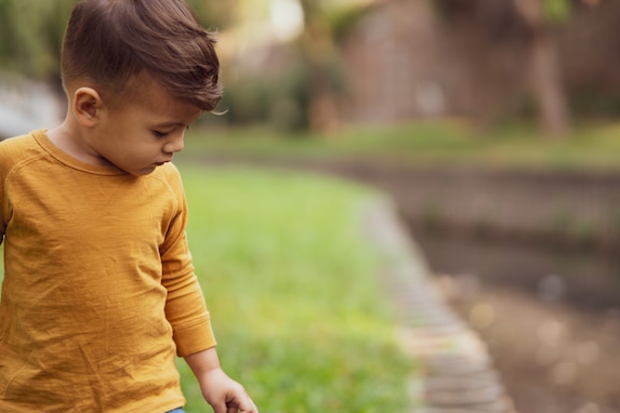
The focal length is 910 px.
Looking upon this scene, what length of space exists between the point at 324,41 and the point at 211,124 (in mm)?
7057

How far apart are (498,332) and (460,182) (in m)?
8.34

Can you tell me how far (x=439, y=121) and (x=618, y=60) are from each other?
5931 millimetres

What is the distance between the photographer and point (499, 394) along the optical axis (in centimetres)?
465

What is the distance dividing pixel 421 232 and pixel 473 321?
729cm

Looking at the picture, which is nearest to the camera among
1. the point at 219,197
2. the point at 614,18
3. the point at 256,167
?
the point at 219,197

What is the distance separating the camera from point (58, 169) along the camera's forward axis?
5.95 feet

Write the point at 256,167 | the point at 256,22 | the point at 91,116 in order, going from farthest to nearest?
1. the point at 256,22
2. the point at 256,167
3. the point at 91,116

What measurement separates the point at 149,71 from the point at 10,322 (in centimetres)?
59

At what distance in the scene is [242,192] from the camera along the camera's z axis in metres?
14.1

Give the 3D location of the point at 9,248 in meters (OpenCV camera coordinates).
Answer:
(-0.61, 0.08, 1.85)

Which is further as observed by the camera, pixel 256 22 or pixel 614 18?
pixel 256 22

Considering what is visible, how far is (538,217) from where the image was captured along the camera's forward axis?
15.3 m

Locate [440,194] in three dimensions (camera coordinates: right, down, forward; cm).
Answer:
(257, -24, 1775)

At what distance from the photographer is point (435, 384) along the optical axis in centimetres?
461

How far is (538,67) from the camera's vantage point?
61.2ft

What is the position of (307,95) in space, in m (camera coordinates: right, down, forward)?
(-0.07, -3.40, 27.76)

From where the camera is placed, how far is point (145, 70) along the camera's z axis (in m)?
1.75

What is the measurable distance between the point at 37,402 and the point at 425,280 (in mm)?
6437

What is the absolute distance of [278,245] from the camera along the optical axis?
8.55m

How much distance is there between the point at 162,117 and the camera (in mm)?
1785

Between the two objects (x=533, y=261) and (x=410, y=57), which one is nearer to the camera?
(x=533, y=261)

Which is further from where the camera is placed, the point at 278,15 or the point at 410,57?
the point at 278,15
